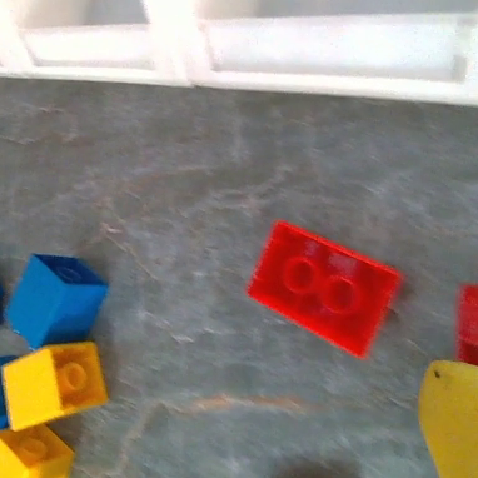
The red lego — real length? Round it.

about 2 in

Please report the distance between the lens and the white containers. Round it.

about 7 in

